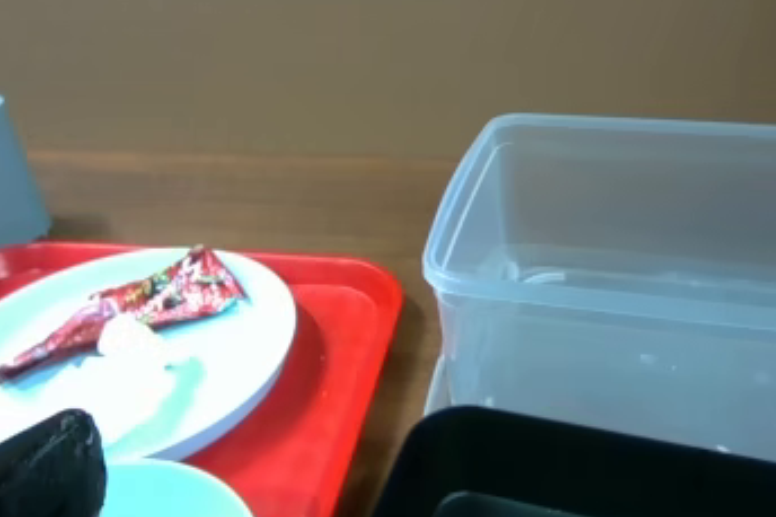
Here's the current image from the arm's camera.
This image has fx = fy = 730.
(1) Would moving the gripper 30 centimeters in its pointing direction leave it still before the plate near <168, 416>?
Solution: no
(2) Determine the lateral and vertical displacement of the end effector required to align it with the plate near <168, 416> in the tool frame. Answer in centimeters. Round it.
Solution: left by 14 centimeters, down by 18 centimeters
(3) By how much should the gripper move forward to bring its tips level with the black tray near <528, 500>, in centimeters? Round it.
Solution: approx. 15 centimeters
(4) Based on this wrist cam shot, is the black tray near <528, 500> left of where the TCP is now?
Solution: no
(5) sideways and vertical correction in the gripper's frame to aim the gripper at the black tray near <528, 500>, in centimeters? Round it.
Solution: right by 3 centimeters, down by 18 centimeters
